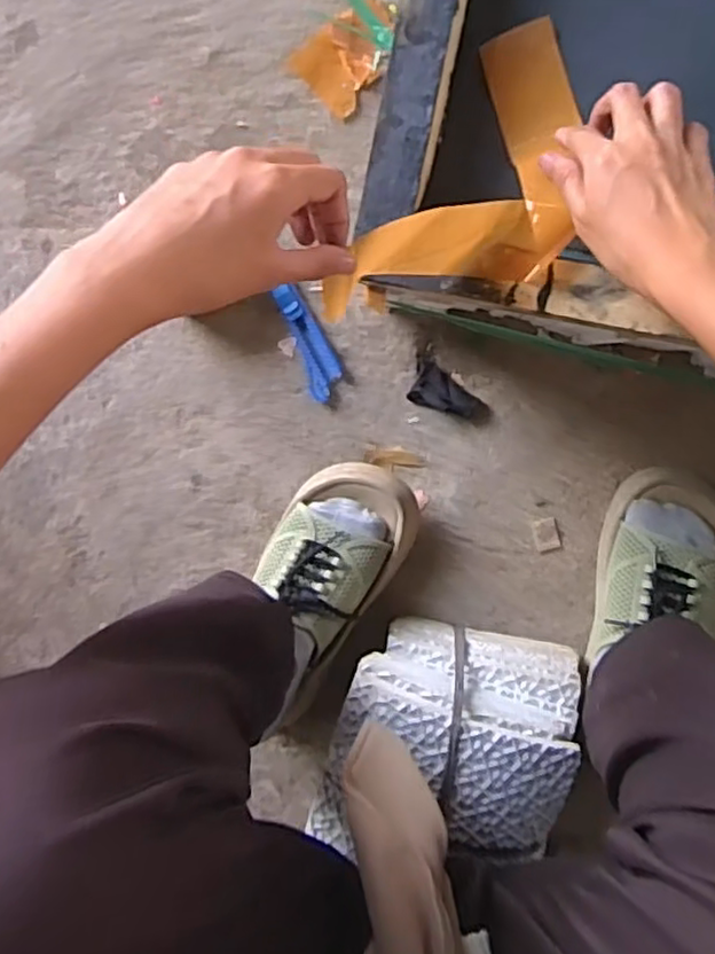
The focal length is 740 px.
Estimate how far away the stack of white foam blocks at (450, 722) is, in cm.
58.3
